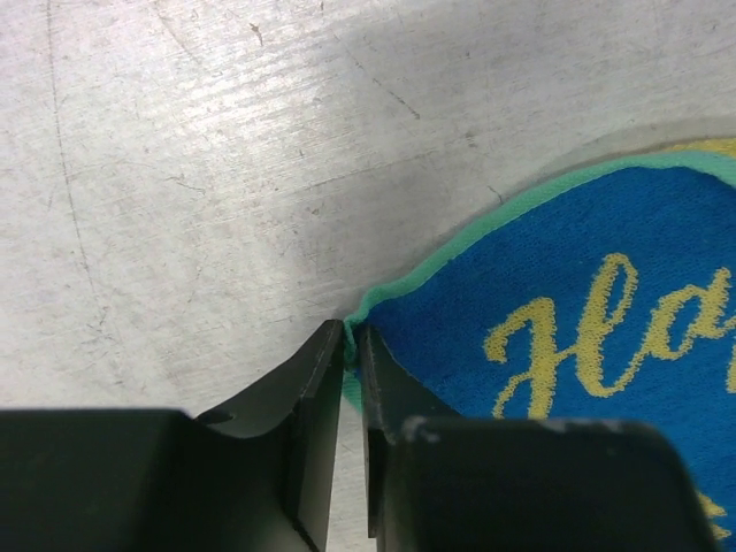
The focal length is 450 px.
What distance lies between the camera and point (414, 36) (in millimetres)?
119

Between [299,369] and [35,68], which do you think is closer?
[299,369]

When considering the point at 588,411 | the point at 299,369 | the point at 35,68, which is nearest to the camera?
the point at 299,369

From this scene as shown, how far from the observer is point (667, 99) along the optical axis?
4.87 inches

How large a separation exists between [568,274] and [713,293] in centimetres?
4.8

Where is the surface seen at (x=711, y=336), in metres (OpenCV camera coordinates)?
(0.114, 0.018, 0.148)

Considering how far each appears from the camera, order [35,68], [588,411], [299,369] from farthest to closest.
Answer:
[588,411] → [35,68] → [299,369]

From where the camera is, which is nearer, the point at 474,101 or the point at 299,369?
the point at 299,369

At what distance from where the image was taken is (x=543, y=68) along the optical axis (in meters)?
0.12

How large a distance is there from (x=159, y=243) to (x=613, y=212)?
139mm

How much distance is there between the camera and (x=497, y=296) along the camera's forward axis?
0.14 m

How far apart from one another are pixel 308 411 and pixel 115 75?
10.9 centimetres

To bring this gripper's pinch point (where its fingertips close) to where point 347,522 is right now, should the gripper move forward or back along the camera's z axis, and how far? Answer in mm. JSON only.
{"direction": "forward", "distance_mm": 42}

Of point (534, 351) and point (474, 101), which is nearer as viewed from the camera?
point (474, 101)

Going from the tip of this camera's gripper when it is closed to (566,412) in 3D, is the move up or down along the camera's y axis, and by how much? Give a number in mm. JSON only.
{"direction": "down", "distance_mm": 29}

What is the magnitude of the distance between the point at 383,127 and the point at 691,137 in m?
0.09

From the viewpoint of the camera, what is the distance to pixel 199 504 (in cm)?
3.8

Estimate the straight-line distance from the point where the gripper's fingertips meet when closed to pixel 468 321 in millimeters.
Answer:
39

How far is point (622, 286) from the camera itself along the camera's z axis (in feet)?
0.46

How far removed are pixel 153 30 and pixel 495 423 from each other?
13.3 cm

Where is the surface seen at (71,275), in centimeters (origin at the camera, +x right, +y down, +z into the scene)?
(-9.7, -0.2, 14.8)

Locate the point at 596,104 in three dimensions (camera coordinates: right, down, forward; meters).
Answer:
(0.064, -0.049, 0.124)

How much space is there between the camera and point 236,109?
0.416ft

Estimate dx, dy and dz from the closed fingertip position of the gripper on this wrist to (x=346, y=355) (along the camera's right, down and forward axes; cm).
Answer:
(-0.1, 0.8, 0.2)

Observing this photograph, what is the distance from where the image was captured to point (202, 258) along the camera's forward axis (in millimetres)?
145

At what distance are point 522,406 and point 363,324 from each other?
0.07 m

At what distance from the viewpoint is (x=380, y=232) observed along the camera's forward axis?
0.461ft
